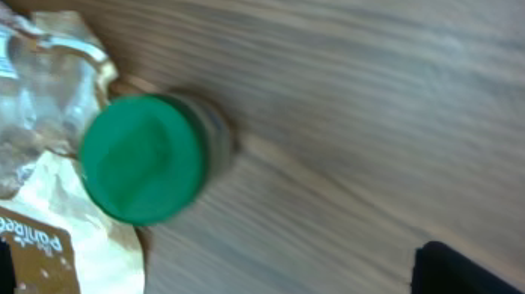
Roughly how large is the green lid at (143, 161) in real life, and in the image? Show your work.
Physical size: about 6.3 cm
Edge pixels: (139, 97), (148, 223)
Size in the image = sqrt((148 - 139)^2 + (223 - 97)^2) = 126 px
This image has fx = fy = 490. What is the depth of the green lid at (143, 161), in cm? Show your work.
Distance from the camera = focal length * physical size / size in the image = 490 * 6.3 / 126 = 24.5 cm
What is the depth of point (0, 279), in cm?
8.6
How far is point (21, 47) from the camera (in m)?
0.303
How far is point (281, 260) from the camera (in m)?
0.309
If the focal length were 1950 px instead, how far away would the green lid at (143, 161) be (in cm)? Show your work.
Distance from the camera = focal length * physical size / size in the image = 1950 * 6.3 / 126 = 97.5 cm
